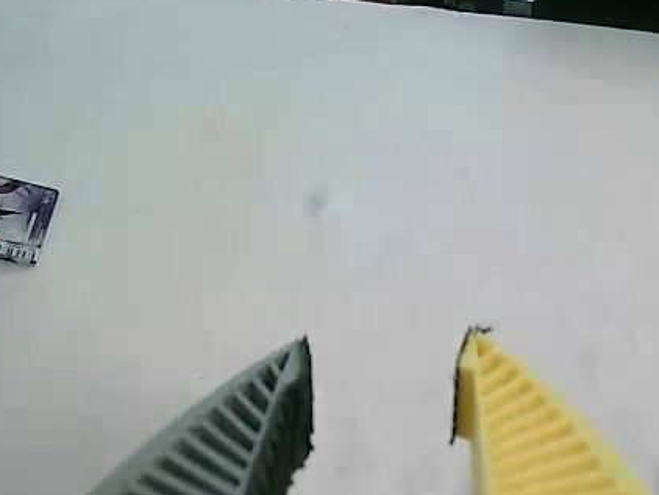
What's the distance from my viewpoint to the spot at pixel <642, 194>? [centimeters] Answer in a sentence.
The z-distance from the camera to the spot at pixel <642, 194> is 33.6cm.
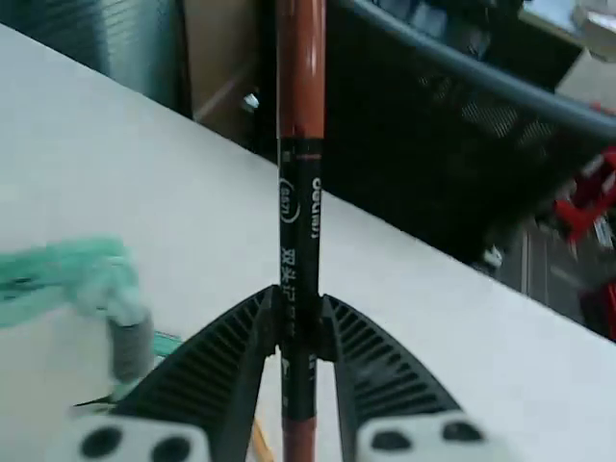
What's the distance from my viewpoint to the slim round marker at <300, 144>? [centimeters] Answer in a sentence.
The z-distance from the camera to the slim round marker at <300, 144> is 12.2cm.
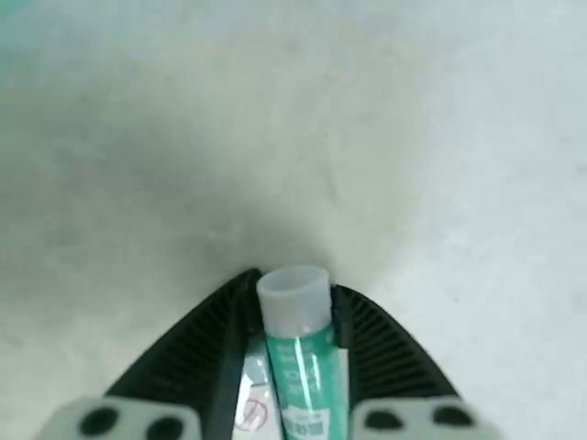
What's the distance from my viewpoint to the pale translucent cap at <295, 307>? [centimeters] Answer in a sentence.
The z-distance from the camera to the pale translucent cap at <295, 307> is 11.2cm.
